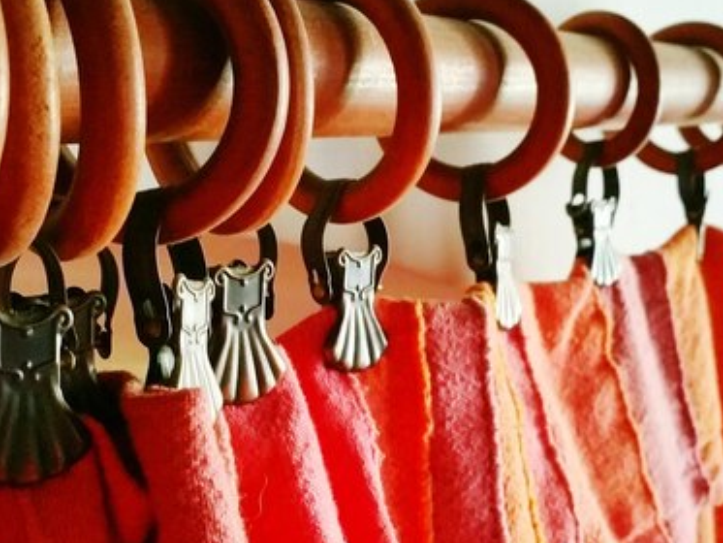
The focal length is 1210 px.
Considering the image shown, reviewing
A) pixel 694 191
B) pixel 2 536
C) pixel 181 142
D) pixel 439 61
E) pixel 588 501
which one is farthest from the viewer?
pixel 694 191

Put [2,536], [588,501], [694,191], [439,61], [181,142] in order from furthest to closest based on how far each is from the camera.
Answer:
[694,191] > [588,501] > [439,61] > [181,142] > [2,536]

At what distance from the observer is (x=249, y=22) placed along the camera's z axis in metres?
0.25

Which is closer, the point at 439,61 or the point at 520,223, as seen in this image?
the point at 439,61

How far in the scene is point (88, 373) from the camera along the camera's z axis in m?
0.26

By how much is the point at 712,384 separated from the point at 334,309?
11.7 inches

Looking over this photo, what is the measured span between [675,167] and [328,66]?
320mm

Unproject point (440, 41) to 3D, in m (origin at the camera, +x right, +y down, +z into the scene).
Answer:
(0.02, -0.07, 0.36)

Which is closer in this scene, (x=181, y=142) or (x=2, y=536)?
(x=2, y=536)

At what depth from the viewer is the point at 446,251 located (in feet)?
2.00

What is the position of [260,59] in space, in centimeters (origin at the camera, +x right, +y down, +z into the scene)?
(-2, -4, 25)

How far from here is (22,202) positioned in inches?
7.9

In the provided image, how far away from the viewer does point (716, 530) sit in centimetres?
63

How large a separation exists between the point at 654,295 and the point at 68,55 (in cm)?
35

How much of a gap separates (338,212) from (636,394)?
8.3 inches

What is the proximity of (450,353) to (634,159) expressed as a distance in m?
0.42

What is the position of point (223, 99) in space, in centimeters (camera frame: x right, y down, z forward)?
(-3, -4, 27)

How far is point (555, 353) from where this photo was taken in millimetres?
463

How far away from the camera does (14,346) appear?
23 cm

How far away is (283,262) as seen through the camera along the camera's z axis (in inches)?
20.0

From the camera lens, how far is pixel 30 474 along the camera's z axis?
235 mm

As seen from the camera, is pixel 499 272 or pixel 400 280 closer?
pixel 499 272

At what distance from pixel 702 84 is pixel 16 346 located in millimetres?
378
